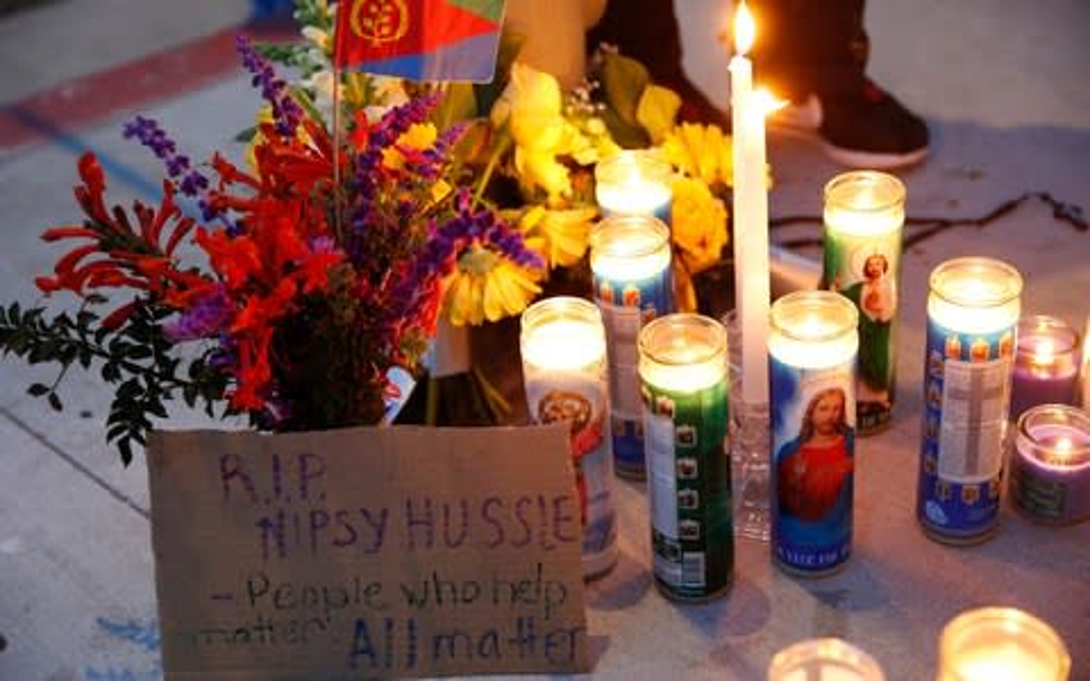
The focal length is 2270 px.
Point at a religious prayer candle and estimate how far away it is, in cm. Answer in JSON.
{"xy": [966, 396], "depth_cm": 146.4}
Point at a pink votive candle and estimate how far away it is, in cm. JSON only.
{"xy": [1043, 364], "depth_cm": 161.8}
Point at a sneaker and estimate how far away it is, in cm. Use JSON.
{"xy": [861, 128], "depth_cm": 212.2}
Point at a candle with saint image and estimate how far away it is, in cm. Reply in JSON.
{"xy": [575, 405], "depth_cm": 146.6}
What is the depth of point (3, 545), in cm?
165.6
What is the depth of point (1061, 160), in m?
2.08
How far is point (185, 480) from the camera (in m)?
1.42
